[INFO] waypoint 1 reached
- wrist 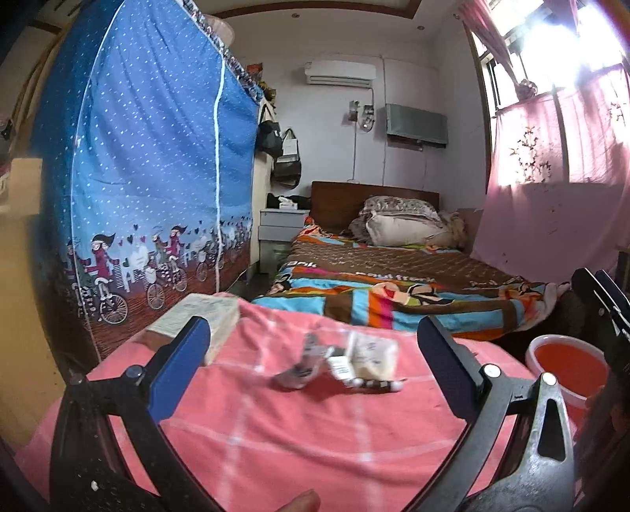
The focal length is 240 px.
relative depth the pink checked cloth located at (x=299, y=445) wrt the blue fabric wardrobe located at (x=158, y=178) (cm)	-53
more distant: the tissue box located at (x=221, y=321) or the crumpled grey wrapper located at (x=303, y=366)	tissue box
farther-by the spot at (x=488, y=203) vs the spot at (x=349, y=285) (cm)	67
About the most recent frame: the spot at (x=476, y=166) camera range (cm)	171
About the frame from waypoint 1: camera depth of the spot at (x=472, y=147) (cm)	175
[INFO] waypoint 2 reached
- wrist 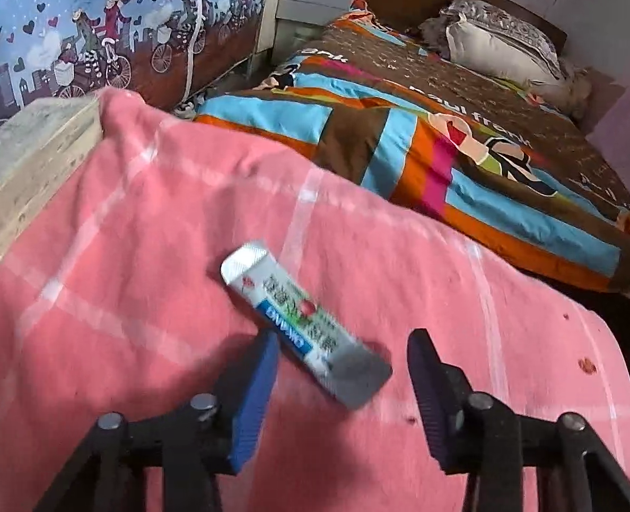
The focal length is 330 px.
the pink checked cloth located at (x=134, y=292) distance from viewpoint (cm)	12
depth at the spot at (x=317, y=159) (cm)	41
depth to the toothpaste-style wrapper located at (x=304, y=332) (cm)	12
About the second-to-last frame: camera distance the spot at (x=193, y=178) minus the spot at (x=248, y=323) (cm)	57
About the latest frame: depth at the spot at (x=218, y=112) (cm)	41
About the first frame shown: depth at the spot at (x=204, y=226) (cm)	102
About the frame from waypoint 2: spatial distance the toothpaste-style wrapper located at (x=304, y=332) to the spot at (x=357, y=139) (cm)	34
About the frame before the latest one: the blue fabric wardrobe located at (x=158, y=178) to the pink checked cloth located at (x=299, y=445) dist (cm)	84
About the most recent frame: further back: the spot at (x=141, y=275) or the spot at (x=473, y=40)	spot at (x=473, y=40)
